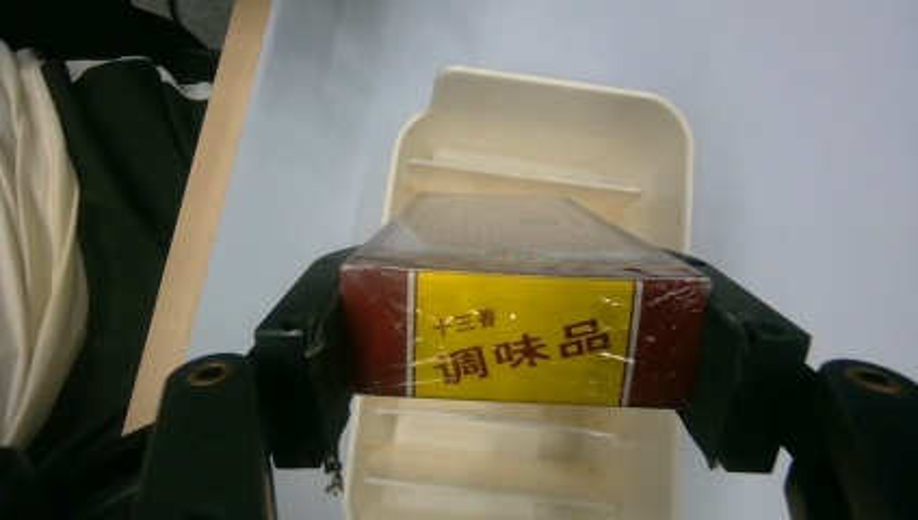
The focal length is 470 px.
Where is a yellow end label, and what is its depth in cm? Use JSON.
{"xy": [520, 336], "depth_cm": 7.0}
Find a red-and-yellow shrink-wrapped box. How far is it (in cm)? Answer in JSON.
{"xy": [514, 304], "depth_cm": 7.0}
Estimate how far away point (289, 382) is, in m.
0.07
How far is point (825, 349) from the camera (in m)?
0.31
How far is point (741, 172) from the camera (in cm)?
32.1
